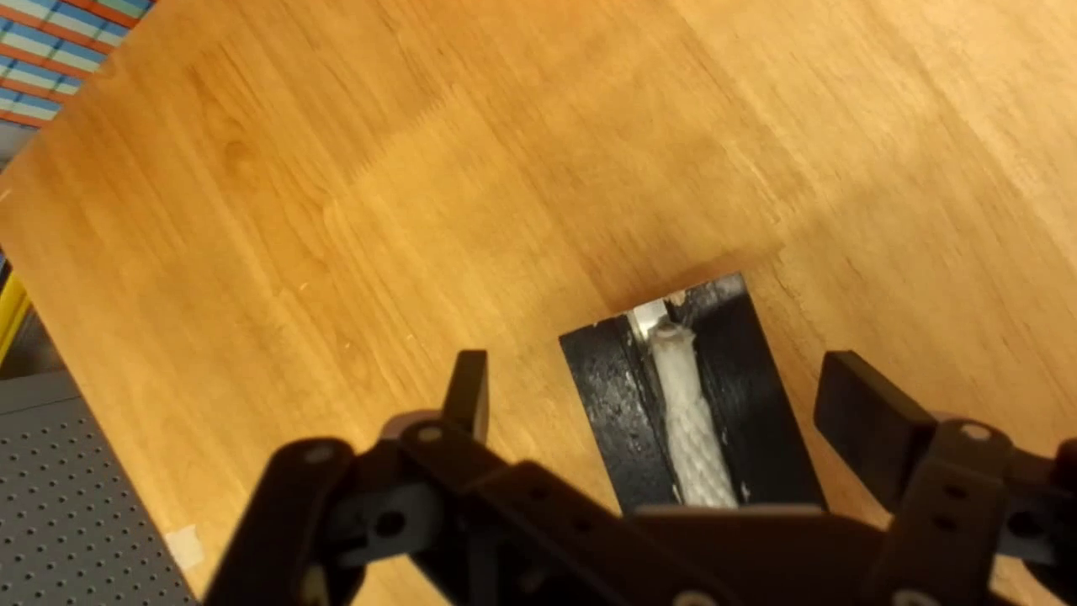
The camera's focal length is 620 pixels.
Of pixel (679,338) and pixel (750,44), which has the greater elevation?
Pixel (679,338)
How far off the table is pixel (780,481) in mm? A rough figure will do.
56 millimeters
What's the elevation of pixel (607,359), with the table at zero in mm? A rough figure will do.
56 millimeters
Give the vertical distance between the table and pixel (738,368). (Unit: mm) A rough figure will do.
57 millimeters
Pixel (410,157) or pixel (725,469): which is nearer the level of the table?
Pixel (410,157)
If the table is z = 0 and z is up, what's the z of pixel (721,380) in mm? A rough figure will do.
58 millimeters
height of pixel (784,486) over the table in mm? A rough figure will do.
56 millimeters
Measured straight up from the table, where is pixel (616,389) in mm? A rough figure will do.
56 millimeters
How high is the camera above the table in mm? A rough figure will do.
273 millimeters
